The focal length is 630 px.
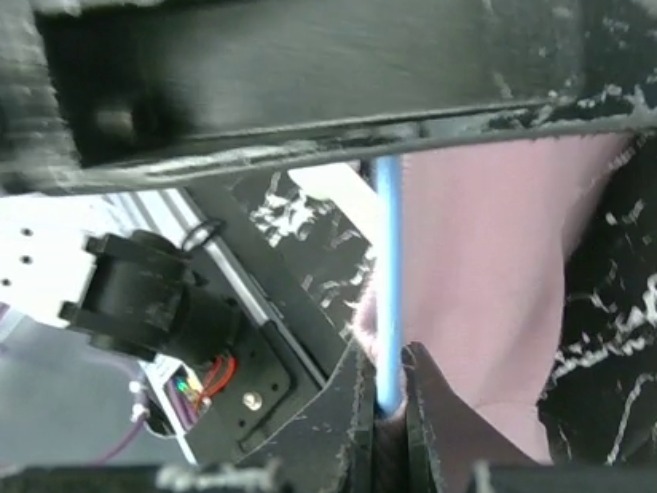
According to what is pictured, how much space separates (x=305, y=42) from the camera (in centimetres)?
8.0

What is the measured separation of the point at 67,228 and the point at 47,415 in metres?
0.307

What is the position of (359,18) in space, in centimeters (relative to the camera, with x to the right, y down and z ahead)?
(0.4, -2.8, 7.7)

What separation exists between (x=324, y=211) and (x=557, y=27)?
0.482 m

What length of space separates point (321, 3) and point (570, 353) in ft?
1.169

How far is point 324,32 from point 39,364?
2.331 feet

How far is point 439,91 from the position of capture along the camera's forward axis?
0.077m

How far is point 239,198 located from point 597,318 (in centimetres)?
36.5

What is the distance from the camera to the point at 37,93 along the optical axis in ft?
0.267

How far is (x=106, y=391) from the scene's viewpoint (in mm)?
620

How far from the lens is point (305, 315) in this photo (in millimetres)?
521

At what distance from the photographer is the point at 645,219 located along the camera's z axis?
38.9 centimetres

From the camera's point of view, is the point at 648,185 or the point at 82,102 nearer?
the point at 82,102

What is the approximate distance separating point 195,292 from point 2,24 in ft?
1.437

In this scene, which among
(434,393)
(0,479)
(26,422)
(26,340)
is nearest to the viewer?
(0,479)

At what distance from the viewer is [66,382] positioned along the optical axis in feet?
2.170

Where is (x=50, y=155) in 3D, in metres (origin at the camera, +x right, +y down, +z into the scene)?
(-0.035, -0.011, 0.083)

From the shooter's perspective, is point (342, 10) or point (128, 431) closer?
point (342, 10)

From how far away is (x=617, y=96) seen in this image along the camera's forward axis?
71mm

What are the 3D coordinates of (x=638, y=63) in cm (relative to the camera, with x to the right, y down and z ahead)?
(3.6, -2.1, 6.9)

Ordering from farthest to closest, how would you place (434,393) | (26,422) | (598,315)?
1. (26,422)
2. (598,315)
3. (434,393)

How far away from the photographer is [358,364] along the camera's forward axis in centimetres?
12.5

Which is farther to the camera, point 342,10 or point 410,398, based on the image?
point 410,398
